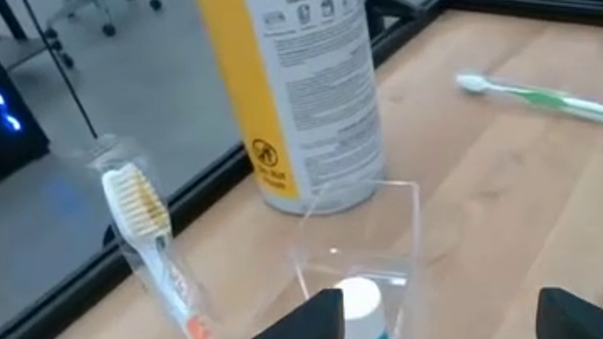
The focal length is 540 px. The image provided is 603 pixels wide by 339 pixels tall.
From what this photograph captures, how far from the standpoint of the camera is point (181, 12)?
11.754 ft

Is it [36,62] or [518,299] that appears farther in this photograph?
[36,62]

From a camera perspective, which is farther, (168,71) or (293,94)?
(168,71)

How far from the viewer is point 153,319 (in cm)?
37.1

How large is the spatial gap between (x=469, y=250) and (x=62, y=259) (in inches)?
69.05

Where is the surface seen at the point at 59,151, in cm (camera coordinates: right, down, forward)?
(-98.9, -6.6, 244.6)

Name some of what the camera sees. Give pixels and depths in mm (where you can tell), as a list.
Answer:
- orange-handled toothbrush (158, 264)
- small teal tube (362, 331): 221 mm

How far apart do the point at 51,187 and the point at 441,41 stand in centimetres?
196.6

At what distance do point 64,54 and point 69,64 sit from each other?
15.9 cm

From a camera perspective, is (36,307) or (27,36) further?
(27,36)

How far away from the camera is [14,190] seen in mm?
2280

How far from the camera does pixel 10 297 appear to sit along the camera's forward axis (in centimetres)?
176.4

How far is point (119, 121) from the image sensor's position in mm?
2564

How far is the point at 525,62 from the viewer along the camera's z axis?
54.4 centimetres

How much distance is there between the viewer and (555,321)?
88 millimetres

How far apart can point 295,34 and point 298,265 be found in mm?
155

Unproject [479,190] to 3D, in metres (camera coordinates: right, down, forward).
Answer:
(0.137, 0.016, 0.401)

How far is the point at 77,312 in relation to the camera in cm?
38.7
